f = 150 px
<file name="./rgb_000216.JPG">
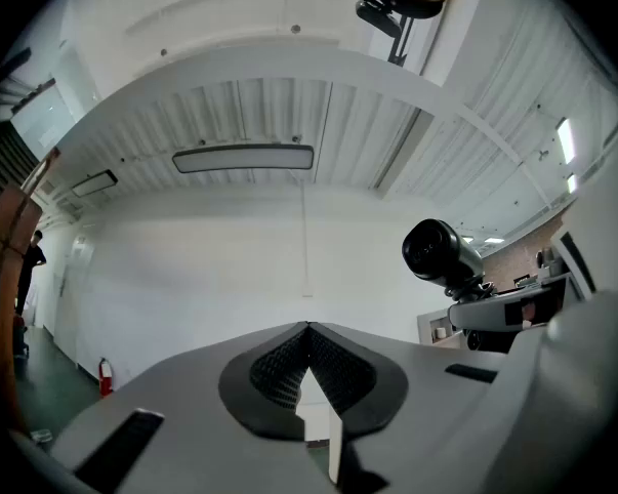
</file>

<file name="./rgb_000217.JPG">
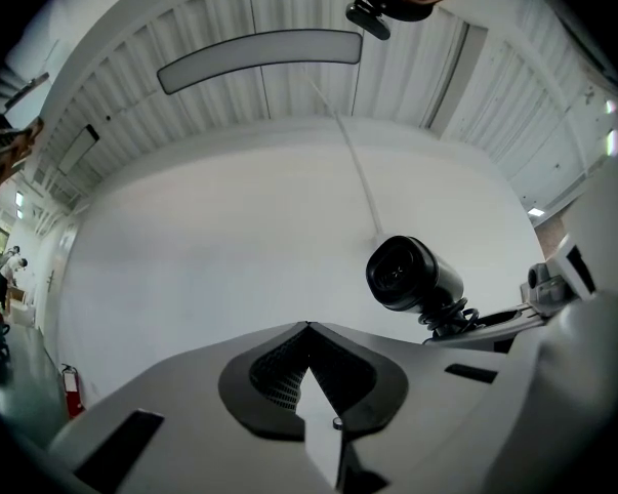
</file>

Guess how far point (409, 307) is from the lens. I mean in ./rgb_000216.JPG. roughly 1.25 m
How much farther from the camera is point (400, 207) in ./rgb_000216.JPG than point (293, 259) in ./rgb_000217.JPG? 1.21 m
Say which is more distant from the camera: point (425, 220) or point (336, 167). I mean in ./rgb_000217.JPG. point (336, 167)
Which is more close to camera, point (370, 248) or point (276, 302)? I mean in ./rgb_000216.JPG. point (276, 302)
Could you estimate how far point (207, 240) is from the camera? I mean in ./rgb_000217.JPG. roughly 0.61 m
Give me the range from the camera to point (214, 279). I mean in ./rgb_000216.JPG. roughly 1.18 m
